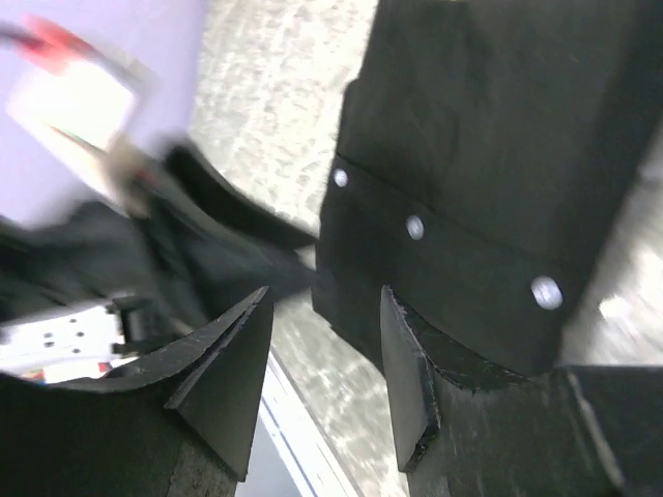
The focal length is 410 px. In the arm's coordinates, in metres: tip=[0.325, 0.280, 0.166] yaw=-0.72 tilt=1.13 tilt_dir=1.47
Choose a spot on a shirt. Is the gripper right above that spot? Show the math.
Shirt: pixel (487, 155)
Going straight down, the gripper lands at: (510, 271)
Offset right in the image ≈ -0.013 m
Offset up in the image ≈ 0.067 m
Image right, in the arm's axes = (cos(yaw), sin(yaw)) = (cos(-0.72), sin(-0.72)) = (0.752, -0.659)
Image up, in the arm's axes = (-sin(yaw), cos(yaw)) = (0.659, 0.752)
Move = offset right × image right + offset up × image up = -0.013 × (0.752, -0.659) + 0.067 × (0.659, 0.752) = (0.034, 0.059) m
Target = tip + move = (0.325, 0.280) + (0.034, 0.059) = (0.359, 0.339) m
Length of the move = √(0.034² + 0.059²) = 0.068 m
Lined up (within 0.02 m)? 0.068 ≥ 0.02, so no
